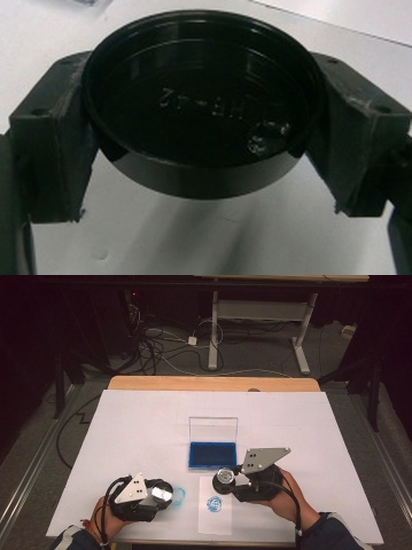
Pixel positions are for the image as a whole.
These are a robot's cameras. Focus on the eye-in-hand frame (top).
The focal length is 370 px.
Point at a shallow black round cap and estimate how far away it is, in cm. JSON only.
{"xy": [202, 112], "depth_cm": 8.4}
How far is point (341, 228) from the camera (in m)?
0.118
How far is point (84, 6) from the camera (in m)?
0.182
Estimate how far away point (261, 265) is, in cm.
11.4
